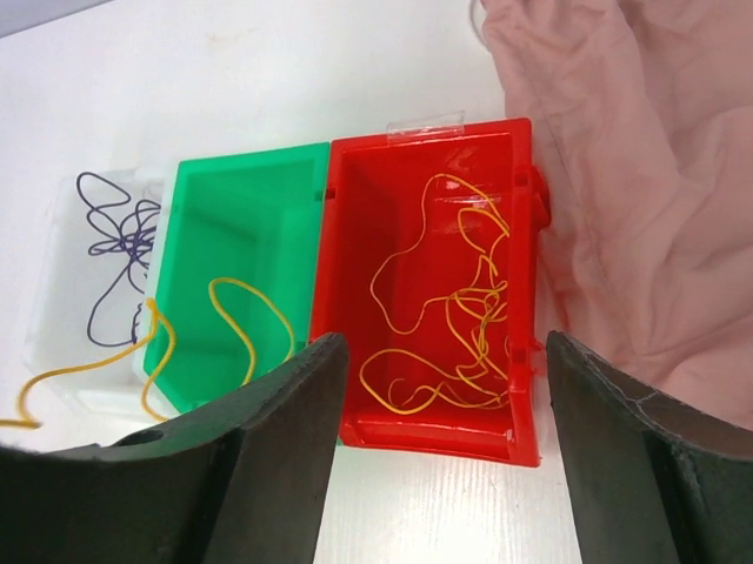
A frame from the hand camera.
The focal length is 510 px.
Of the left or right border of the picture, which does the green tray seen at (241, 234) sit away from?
Right
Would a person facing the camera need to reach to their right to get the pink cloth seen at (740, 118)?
No
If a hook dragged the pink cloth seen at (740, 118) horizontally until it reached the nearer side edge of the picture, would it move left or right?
Right
